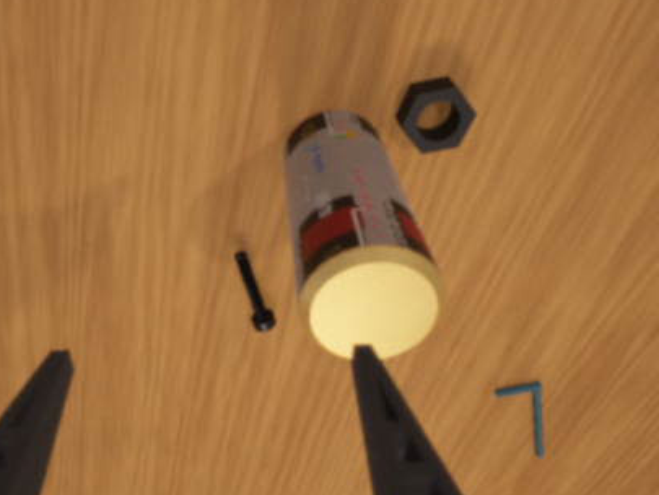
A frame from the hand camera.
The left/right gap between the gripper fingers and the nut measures 4.3 inches right.
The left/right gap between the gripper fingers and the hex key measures 8.5 inches right.
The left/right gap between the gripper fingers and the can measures 1.8 inches right.
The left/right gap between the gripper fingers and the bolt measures 0.5 inches right.
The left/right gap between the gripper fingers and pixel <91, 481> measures 4.6 inches left.
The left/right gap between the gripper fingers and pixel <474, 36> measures 4.6 inches right.
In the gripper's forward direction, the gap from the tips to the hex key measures 7.9 inches.
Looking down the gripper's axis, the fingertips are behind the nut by 7.9 inches.
